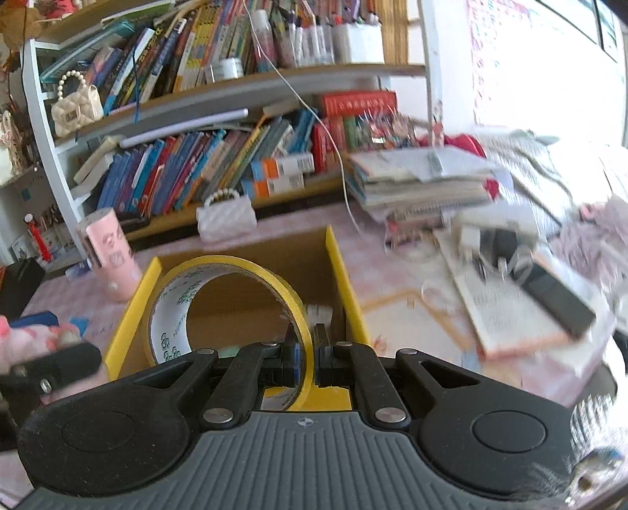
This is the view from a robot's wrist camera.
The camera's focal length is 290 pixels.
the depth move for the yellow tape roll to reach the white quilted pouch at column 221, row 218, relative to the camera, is farther
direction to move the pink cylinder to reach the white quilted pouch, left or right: right
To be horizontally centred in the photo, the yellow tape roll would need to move right.
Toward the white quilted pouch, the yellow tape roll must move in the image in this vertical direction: up.
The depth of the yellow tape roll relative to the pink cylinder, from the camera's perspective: closer.
